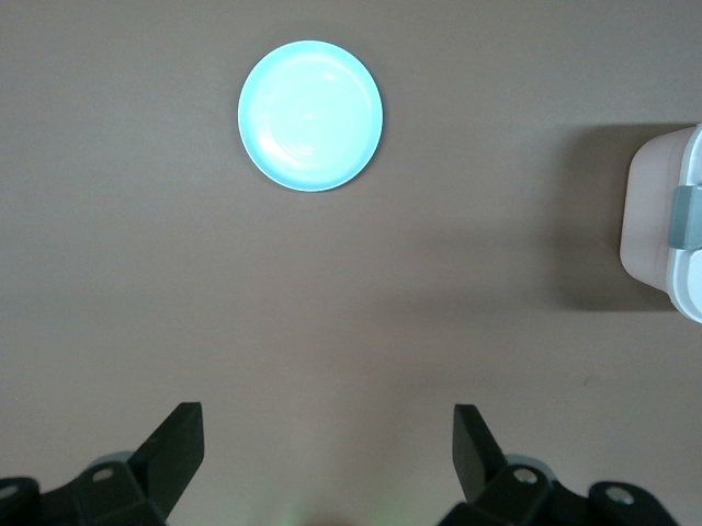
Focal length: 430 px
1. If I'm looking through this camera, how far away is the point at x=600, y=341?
0.620 m
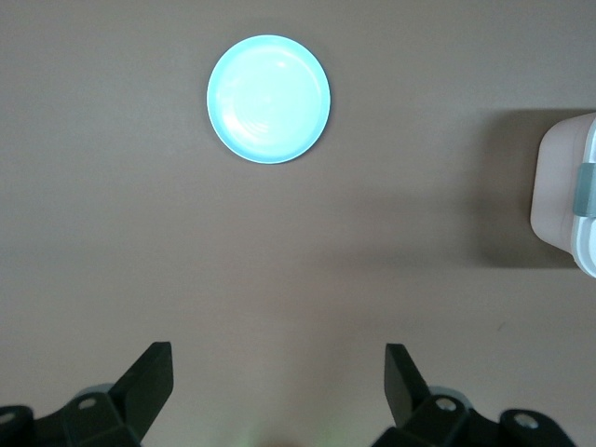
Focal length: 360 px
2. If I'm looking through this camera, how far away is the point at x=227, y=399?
0.662 m
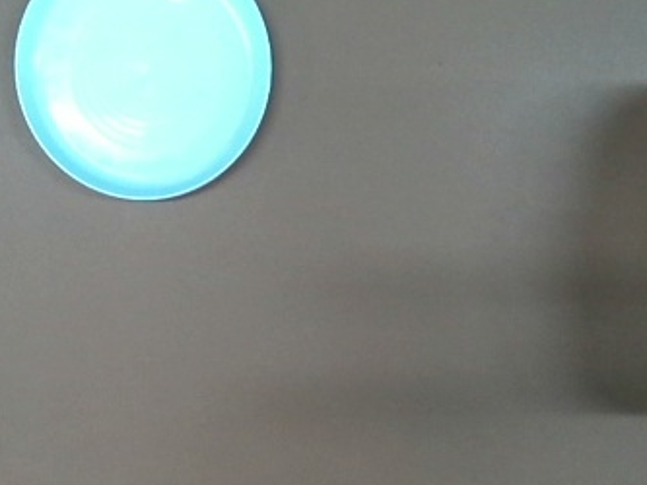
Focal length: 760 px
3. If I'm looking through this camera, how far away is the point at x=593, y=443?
0.637 m
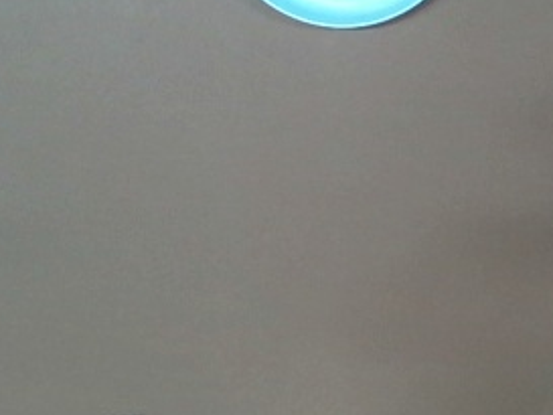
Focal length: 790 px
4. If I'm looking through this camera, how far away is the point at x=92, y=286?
0.664 m
